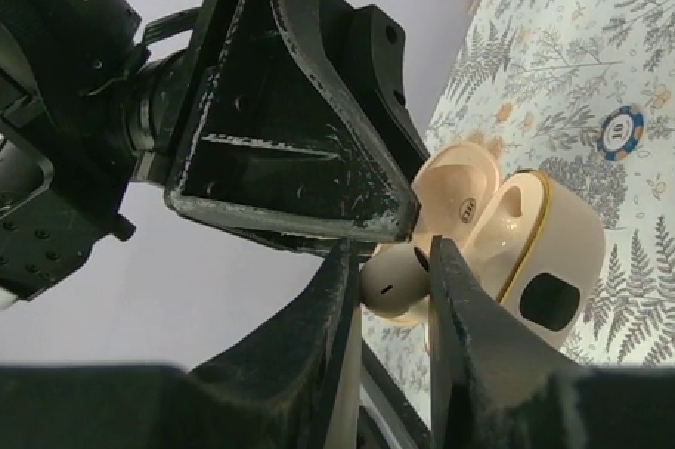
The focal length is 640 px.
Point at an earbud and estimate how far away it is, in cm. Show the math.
Location: (395, 285)
Endpoints: (395, 244), (395, 319)
Span in pixels = 319 - 244 = 75 px
Physical span ≈ 1.7 cm
Depth = focal length × physical span / span in pixels = 640 × 1.7 / 75 = 14.5 cm
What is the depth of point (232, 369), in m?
0.076
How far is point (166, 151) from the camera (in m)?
0.210
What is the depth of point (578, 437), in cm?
3.3
